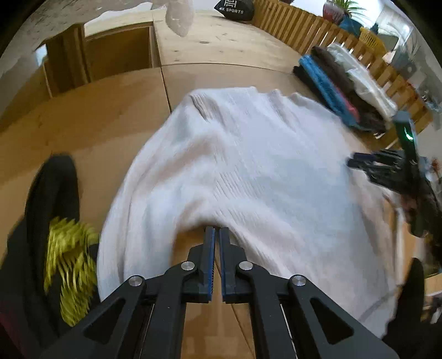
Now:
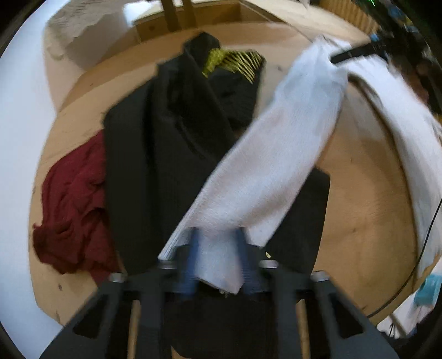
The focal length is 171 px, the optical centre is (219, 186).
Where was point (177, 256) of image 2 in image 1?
on the gripper
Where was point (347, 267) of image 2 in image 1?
out of view
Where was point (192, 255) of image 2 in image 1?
on the gripper
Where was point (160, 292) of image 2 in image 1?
on the gripper
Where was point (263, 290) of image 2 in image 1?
on the gripper
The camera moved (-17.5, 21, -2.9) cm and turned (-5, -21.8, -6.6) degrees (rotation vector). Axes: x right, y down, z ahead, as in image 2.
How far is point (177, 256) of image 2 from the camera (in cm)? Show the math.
Match in image 1: it moves with the camera, so can't triangulate
Depth by eye ≈ 8.4 cm
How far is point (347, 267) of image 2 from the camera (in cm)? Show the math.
Match in image 1: out of view, so can't triangulate
Depth by eye ≈ 11.7 cm
